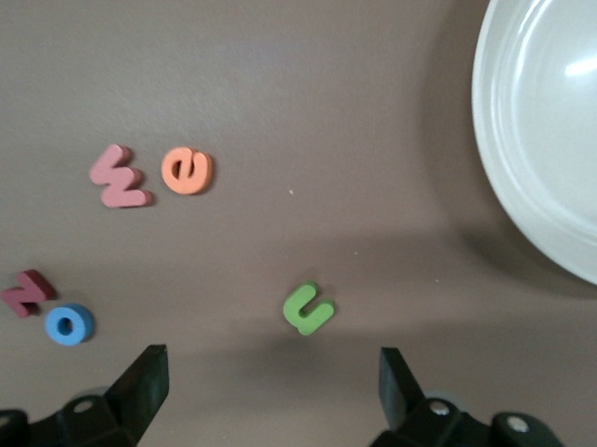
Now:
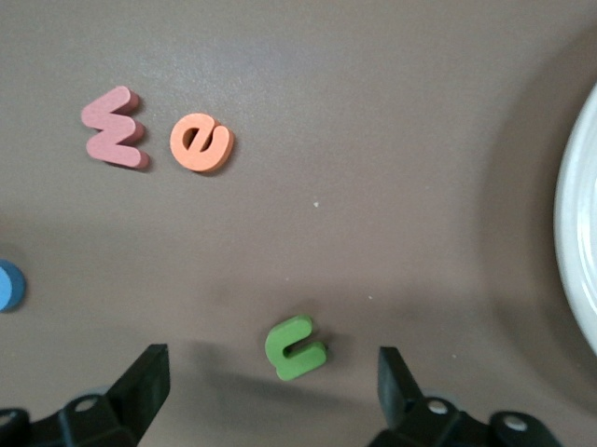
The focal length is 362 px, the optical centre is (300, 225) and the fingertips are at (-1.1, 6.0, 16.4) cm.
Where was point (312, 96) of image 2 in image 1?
[262, 105]
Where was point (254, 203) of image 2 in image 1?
[242, 205]
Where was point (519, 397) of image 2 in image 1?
[498, 298]
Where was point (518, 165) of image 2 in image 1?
[445, 111]
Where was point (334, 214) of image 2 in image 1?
[308, 195]
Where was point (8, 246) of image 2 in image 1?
[70, 292]
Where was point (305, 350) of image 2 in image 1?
[316, 308]
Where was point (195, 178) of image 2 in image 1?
[191, 199]
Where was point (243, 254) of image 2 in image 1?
[247, 247]
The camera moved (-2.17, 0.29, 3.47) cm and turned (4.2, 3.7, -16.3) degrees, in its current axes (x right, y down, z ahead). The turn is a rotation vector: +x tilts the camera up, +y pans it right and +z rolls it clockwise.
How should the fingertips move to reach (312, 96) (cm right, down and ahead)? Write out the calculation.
Match in image 1: (262, 105)
Lens distortion: small
With the camera's turn undone = (262, 105) rotated by (-4.2, -3.7, 16.3) degrees = (271, 124)
Parallax in x = 271 − 312 = -41 px
Pixels from centre = 271 − 300 = -29 px
Depth = (focal length × move right − pixels from centre × move ahead) / parallax = (362 × (-2.17) − (-29) × 3.47) / (-41) = (-785.54 − (-100.63)) / (-41) = -684.91 / (-41) = 16.7 cm
Right of the camera = (x − centre x) × depth / focal length = (312 − 300) × 16.7 / 362 = 0.6 cm
Down from the camera = (y − centre y) × depth / focal length = (96 − 225) × 16.7 / 362 = -6.0 cm
From the fingertips = (right, down, depth) − fingertips = (0.6, -6.0, 16.7) − (-1.1, 6.0, 16.4) = (1.7, -12.0, 0.3) cm
Would the fingertips close on that exact spot? no
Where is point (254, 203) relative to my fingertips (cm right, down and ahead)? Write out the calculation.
Match in image 1: (242, 205)
Lens distortion: small
With the camera's turn undone = (242, 205) rotated by (-4.2, -3.7, 16.3) degrees = (223, 212)
Parallax in x = 223 − 254 = -31 px
Pixels from centre = 223 − 300 = -77 px
Depth = (focal length × move right − pixels from centre × move ahead) / parallax = (362 × (-2.17) − (-77) × 3.47) / (-31) = (-785.54 − (-267.19)) / (-31) = -518.35 / (-31) = 16.7 cm
Right of the camera = (x − centre x) × depth / focal length = (254 − 300) × 16.7 / 362 = -2.1 cm
Down from the camera = (y − centre y) × depth / focal length = (203 − 225) × 16.7 / 362 = -1.0 cm
From the fingertips = (right, down, depth) − fingertips = (-2.1, -1.0, 16.7) − (-1.1, 6.0, 16.4) = (-1.0, -7.0, 0.3) cm
Would the fingertips close on that exact spot? no
